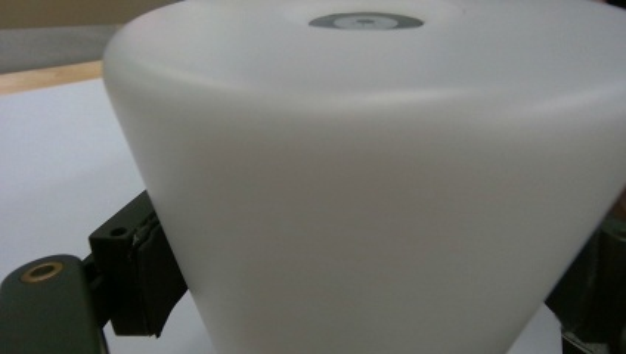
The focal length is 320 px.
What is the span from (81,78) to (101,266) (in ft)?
1.345

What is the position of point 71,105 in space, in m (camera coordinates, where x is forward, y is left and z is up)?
(0.314, 0.238, 0.071)

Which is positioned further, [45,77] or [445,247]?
[45,77]

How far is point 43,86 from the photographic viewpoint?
349 mm

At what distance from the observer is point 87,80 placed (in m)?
0.356

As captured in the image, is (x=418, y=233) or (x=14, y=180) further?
(x=14, y=180)

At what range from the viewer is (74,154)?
0.262 meters

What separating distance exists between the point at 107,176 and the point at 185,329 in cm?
14.6

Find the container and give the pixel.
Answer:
(369, 183)

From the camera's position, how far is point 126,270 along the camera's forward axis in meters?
0.071

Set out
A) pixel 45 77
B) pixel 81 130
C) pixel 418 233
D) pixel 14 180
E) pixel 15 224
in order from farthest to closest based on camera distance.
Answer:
1. pixel 45 77
2. pixel 81 130
3. pixel 14 180
4. pixel 15 224
5. pixel 418 233

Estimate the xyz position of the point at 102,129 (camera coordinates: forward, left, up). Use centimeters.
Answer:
(29.6, 19.6, 4.5)

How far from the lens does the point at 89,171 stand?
0.250m

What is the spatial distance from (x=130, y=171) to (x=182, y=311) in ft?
0.441

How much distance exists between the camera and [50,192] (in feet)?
0.746

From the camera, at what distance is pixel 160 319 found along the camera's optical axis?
0.079 metres

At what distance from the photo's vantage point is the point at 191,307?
0.187m

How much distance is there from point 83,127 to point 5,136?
53mm
